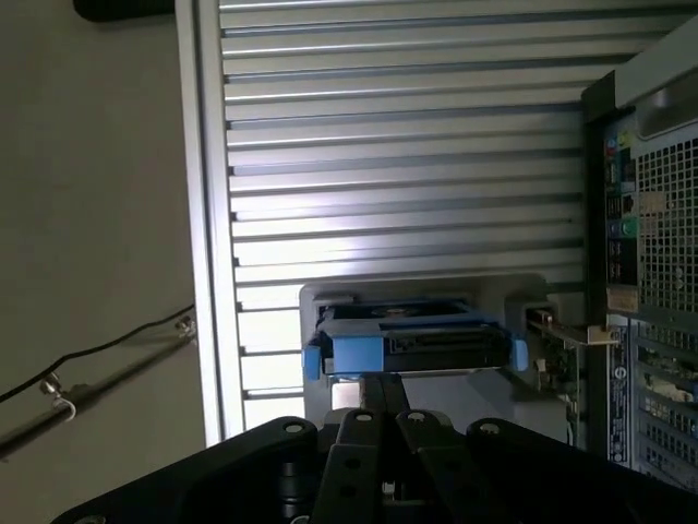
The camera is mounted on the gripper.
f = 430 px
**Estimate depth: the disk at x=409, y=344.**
around 9 inches

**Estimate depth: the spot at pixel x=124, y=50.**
around 45 inches

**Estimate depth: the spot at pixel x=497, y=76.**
around 15 inches

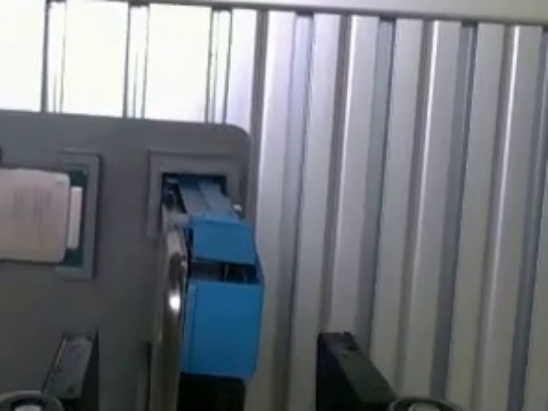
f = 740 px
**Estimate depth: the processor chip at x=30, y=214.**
around 13 inches

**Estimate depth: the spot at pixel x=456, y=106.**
around 15 inches

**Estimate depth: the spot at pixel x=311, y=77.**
around 14 inches

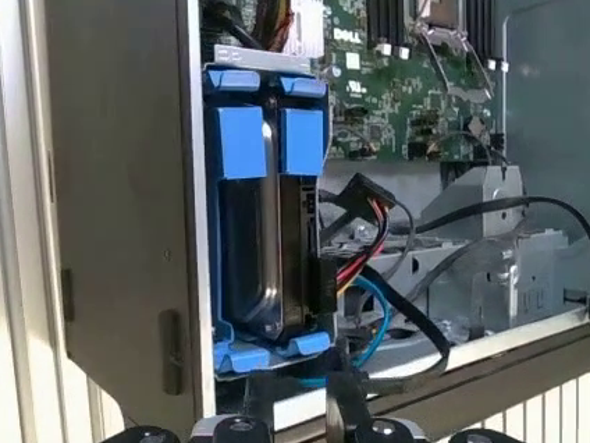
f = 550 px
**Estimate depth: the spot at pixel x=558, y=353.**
around 13 inches

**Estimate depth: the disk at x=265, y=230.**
around 9 inches

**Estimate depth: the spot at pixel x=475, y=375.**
around 11 inches

